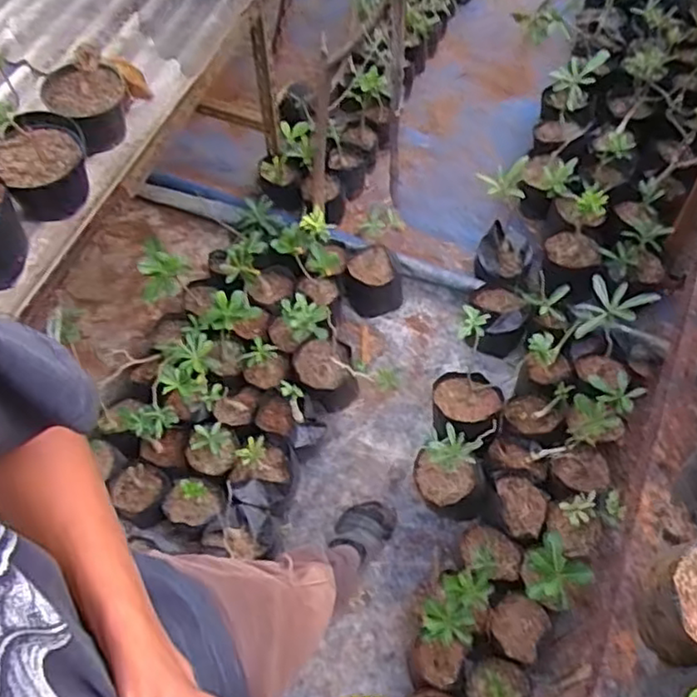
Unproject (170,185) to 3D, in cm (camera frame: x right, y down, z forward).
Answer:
(-52.6, -48.2, 195.2)

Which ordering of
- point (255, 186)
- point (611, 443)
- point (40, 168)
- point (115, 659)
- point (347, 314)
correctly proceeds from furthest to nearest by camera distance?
point (255, 186) > point (347, 314) > point (611, 443) > point (40, 168) > point (115, 659)

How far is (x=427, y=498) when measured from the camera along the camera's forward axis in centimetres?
144.3

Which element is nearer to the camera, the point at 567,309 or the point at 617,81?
the point at 567,309

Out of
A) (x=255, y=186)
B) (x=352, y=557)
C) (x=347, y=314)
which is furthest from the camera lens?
(x=255, y=186)

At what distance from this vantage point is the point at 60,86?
1.20 m

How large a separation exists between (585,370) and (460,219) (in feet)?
2.10

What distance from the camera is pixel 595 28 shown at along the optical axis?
2.05 m

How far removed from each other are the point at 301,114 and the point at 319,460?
100.8 cm

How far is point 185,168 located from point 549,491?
1370 millimetres

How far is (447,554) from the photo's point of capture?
4.852ft

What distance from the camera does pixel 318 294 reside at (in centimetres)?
172.7

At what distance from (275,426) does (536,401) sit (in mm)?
610

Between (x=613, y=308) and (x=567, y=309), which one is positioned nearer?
(x=613, y=308)

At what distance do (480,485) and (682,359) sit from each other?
0.55 meters

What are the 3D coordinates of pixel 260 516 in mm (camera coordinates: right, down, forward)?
(-195, 373, 1464)

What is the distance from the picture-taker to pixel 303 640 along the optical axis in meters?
0.81

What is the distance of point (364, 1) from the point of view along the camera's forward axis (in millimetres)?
2379

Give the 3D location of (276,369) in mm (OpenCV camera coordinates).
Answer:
(-176, 52, 1607)

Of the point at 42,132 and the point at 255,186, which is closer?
the point at 42,132

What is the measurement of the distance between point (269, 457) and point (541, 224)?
1051 mm

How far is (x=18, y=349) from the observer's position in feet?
1.12

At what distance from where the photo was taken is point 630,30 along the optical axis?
207.0 cm
